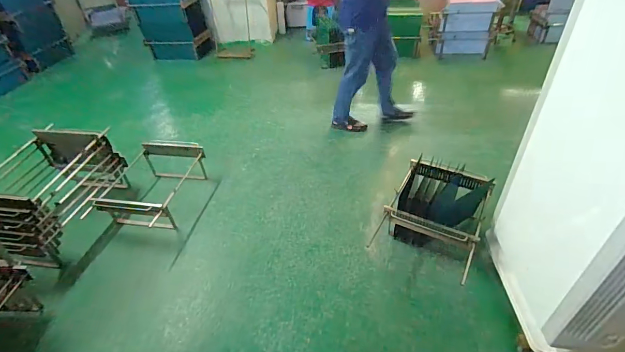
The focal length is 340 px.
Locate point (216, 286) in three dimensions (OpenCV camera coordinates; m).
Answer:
(-0.471, 0.539, 1.668)

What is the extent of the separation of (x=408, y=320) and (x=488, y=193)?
79.7cm

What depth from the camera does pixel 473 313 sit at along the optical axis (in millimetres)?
1463

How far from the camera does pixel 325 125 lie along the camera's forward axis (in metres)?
2.796

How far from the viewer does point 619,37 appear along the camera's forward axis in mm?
897

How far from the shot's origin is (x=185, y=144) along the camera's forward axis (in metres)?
2.224

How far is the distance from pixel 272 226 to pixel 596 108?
4.854 ft

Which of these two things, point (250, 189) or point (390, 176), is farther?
point (390, 176)

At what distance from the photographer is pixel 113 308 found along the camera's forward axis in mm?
1624

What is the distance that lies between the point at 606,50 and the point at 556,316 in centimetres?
87.8

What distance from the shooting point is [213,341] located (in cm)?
145.2

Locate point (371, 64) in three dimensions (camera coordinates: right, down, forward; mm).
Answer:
(422, -791, 2437)

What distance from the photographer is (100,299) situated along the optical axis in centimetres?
166.1

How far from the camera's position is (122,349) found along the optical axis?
4.768ft

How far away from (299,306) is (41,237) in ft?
4.123

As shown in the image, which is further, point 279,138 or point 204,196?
point 279,138

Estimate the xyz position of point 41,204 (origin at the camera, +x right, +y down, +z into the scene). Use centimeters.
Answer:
(-129.6, 13.5, 163.7)

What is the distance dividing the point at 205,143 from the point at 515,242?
84.92 inches

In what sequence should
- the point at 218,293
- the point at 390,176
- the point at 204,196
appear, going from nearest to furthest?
the point at 218,293, the point at 204,196, the point at 390,176

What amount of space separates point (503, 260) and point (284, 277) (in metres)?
1.026

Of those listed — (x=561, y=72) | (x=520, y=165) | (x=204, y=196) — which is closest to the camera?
(x=561, y=72)

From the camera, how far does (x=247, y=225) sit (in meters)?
1.935

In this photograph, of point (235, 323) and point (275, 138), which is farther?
point (275, 138)
